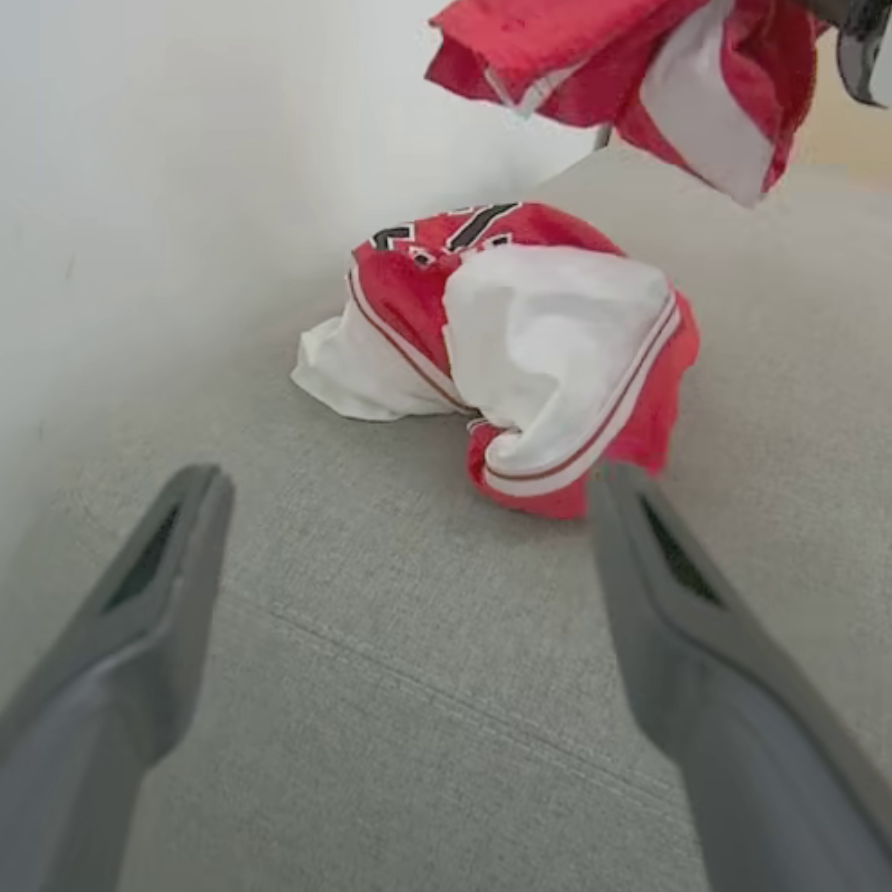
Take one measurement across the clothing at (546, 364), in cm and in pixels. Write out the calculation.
Physical size ≈ 16.1 cm
Edges: (352, 257), (669, 433)
Apparent size = √((669 − 352)² + (433 − 257)²) = 363 px
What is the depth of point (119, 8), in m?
0.504
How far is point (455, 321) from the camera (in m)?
0.369
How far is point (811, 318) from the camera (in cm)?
57.2
